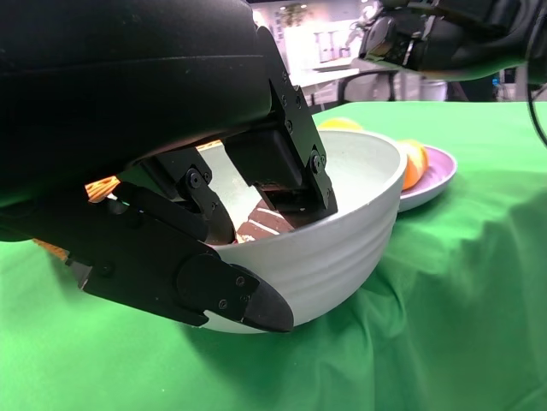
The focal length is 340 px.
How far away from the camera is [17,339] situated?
254 millimetres

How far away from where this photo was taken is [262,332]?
211 millimetres

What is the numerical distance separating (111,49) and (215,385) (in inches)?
7.01

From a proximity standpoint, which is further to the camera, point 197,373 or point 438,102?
point 438,102

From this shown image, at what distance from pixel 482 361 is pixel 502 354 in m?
0.03

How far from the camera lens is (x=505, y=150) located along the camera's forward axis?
42.1 centimetres

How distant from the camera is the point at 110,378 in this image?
0.20 meters

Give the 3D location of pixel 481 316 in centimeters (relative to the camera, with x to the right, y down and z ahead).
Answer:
(16.2, 8.8, 26.6)

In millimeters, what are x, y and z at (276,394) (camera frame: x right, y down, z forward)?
(-1, 100, 177)

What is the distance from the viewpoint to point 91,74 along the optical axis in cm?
6.4

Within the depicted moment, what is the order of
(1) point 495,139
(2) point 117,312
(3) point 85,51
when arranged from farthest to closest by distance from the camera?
(1) point 495,139
(2) point 117,312
(3) point 85,51

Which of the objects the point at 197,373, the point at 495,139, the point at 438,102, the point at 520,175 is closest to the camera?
the point at 197,373

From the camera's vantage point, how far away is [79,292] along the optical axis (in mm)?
300

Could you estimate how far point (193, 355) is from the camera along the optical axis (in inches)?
8.21

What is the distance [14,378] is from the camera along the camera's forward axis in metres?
0.22

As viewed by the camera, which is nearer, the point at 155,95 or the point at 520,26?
the point at 155,95

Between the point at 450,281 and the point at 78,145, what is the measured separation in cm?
25.4

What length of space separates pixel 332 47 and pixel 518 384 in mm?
5406

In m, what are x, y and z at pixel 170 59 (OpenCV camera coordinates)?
(-0.025, -0.034, 0.076)

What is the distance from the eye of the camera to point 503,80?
2.62 m

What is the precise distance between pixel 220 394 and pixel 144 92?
0.17 metres

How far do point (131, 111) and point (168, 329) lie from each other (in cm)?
20.1

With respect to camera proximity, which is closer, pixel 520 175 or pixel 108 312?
pixel 108 312
